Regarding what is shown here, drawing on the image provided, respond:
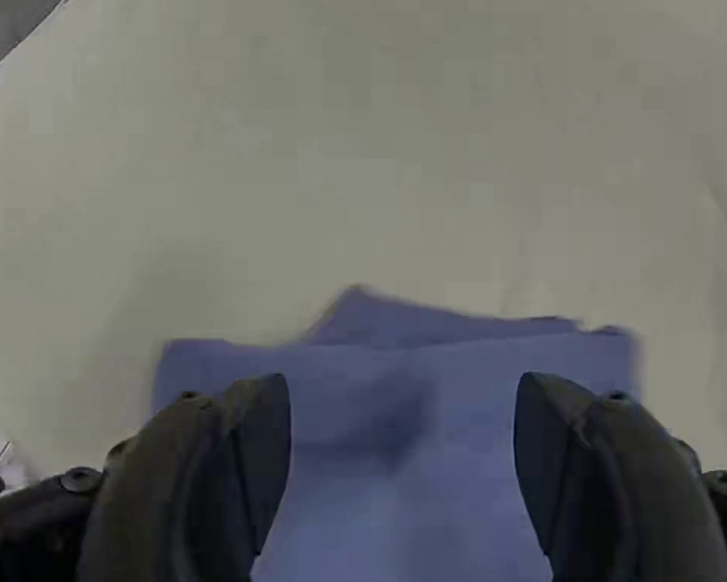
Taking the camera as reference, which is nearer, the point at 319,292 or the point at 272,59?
the point at 319,292

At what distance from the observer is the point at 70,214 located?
0.783 feet

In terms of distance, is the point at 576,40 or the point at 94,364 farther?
the point at 576,40

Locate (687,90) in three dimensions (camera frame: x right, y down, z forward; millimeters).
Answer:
(292, -163, 287)

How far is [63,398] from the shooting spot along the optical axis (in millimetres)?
209

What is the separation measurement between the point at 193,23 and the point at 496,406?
1.123 ft

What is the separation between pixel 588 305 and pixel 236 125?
0.243m

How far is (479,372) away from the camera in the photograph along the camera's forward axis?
0.699ft

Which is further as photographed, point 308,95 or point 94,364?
point 308,95

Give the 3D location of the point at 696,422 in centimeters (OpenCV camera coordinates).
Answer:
(19.5, 9.3, 21.0)

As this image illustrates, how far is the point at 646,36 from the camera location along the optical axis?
1.002 feet

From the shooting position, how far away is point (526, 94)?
0.273 m

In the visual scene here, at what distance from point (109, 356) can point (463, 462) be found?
0.631ft

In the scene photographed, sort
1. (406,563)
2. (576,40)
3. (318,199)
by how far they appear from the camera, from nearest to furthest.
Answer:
(406,563) → (318,199) → (576,40)

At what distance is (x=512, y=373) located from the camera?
215 millimetres

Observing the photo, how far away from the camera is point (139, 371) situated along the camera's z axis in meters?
0.218

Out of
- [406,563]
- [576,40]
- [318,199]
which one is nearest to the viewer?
[406,563]

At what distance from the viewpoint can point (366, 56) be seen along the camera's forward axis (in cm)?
27.8

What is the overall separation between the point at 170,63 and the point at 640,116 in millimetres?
366

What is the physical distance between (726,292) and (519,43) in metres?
0.247

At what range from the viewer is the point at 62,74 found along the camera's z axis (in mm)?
269

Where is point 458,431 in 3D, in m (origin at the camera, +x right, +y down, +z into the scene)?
(0.045, 0.071, 0.208)

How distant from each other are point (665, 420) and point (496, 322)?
12.2 centimetres
